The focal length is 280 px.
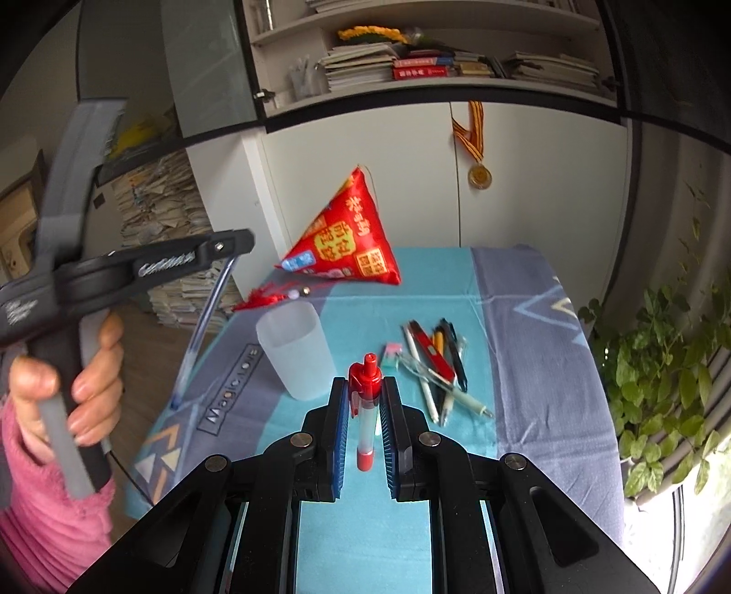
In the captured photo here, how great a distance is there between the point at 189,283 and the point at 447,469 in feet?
4.627

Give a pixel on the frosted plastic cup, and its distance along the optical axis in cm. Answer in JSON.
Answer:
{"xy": [294, 349], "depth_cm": 26.8}

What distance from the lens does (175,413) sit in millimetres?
316

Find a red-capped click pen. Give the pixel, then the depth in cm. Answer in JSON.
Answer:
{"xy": [365, 411], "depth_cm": 12.3}

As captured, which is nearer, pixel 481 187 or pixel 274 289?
pixel 274 289

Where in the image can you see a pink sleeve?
(42, 501)

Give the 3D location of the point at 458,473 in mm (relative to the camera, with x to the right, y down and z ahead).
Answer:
(25, 42, 62)

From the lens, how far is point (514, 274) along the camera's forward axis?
439mm

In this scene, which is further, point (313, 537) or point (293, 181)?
point (293, 181)

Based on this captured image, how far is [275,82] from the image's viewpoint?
0.603 metres

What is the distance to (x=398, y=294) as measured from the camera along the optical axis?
0.449 m

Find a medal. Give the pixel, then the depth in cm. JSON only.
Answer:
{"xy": [479, 176], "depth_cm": 59.5}

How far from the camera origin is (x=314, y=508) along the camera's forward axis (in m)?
0.214

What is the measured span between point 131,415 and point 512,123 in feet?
5.985

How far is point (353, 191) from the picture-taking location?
0.435 m

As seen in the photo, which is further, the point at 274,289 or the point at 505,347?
the point at 274,289

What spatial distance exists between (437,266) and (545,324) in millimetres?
225

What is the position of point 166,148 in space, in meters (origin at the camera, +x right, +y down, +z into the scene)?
(-0.385, -0.322, 0.384)

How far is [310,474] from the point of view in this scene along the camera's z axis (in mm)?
70

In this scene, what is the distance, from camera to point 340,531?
19.4cm

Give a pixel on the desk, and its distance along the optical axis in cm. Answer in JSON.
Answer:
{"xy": [525, 365], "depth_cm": 29.8}

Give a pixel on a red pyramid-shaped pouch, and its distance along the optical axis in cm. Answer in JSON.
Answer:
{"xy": [352, 237], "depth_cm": 43.8}

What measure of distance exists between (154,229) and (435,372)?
1.346 meters
